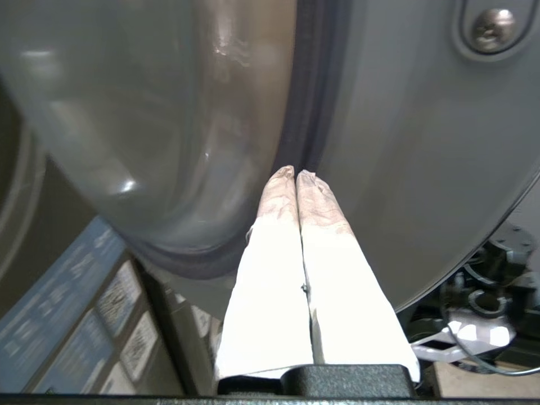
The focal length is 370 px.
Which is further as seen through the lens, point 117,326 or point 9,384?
point 117,326

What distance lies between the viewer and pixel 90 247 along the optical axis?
0.596m

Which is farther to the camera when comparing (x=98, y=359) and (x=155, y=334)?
(x=155, y=334)

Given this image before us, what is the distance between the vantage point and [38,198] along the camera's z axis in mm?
490

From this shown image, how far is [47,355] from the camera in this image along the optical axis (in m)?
0.490

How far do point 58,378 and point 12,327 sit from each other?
0.120 m

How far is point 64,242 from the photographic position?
535mm

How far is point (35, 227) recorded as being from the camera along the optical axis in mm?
483

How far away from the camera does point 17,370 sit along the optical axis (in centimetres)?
44.1

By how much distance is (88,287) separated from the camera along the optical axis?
0.587m

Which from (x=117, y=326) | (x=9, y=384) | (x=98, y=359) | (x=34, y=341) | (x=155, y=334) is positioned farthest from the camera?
(x=155, y=334)

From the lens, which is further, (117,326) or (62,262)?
(117,326)

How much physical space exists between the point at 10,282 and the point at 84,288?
0.145 metres

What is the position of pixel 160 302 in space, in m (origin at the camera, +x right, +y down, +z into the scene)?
(-0.250, 0.227, 0.824)

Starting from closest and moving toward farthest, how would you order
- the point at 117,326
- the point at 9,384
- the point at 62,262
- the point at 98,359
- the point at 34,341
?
the point at 9,384
the point at 34,341
the point at 62,262
the point at 98,359
the point at 117,326

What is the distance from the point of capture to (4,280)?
430mm

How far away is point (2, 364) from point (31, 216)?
0.596 feet

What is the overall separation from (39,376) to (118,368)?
8.09 inches

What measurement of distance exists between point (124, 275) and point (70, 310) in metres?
0.156

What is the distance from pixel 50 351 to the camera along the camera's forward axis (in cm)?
49.5

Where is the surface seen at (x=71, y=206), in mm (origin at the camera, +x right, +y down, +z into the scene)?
(-305, 6, 557)

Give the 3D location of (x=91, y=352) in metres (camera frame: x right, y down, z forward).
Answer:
(-0.290, 0.244, 0.585)

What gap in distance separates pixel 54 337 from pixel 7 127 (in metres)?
0.288
